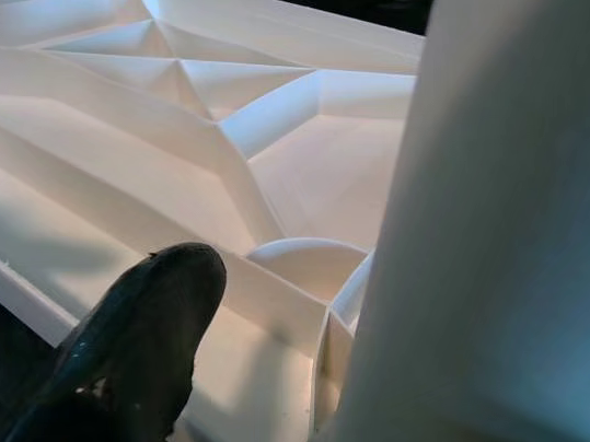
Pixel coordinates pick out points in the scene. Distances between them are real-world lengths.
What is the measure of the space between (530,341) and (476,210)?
2.0 centimetres

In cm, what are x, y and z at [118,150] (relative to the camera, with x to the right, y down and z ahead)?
(-9.9, -4.0, 25.4)

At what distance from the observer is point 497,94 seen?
61 millimetres

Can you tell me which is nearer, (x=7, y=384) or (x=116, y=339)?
(x=116, y=339)

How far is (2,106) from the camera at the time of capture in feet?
0.946

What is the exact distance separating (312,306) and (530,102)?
0.285 feet

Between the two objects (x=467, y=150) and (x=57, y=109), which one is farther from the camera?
(x=57, y=109)

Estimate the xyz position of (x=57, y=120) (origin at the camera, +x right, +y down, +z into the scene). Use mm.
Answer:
(-144, -61, 275)

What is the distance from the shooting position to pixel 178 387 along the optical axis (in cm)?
7.6

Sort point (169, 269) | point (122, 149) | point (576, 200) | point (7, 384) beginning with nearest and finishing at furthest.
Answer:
point (576, 200) → point (169, 269) → point (7, 384) → point (122, 149)

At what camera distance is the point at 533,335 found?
6.0cm

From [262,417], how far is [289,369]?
17 mm

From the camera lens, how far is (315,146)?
265 millimetres

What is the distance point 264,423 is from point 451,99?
92mm

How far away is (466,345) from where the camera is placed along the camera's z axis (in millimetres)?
58

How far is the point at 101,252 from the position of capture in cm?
18.5

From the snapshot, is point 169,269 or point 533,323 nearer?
point 533,323

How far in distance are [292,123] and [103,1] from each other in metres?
0.280

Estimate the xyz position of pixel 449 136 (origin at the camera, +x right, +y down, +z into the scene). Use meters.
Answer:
(0.024, -0.013, 0.069)

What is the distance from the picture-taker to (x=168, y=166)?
0.242m

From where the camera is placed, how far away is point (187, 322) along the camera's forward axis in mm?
81

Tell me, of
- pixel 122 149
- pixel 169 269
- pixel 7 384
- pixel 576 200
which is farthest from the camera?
pixel 122 149

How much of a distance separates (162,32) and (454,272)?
36.1 centimetres
